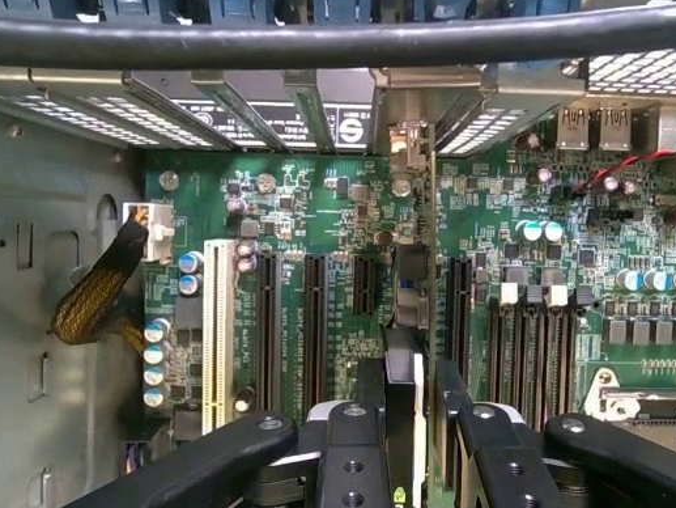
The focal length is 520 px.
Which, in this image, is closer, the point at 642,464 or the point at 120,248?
the point at 642,464

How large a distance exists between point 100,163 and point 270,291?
83 millimetres

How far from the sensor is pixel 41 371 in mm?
172

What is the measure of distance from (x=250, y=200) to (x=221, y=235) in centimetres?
1.9

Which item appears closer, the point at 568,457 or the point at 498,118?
the point at 568,457

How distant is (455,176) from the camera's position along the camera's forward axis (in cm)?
22.1

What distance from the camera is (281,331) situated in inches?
8.90

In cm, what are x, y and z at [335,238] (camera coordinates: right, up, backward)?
(-0.1, 0.7, -22.5)

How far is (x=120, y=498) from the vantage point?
8.1 centimetres

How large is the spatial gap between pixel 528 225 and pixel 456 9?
5.08 inches

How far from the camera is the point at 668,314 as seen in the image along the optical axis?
0.220 meters

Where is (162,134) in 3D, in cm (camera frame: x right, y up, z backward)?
(-6.1, 4.2, -18.3)

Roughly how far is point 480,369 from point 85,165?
17.9 centimetres

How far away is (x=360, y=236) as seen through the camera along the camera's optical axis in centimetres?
22.4

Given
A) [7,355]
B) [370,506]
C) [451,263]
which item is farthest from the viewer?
[451,263]

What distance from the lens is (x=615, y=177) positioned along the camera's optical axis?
21.6 cm

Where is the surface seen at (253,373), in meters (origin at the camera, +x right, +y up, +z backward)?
(-0.036, -0.052, -0.226)

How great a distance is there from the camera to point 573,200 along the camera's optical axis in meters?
0.219

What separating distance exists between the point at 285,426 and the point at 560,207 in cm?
16.7

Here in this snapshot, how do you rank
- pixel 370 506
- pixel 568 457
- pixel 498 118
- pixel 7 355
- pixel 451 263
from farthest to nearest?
pixel 451 263 > pixel 7 355 > pixel 498 118 > pixel 568 457 > pixel 370 506

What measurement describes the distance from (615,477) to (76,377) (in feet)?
0.585

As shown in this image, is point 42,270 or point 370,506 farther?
point 42,270

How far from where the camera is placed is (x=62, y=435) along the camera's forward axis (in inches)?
7.31
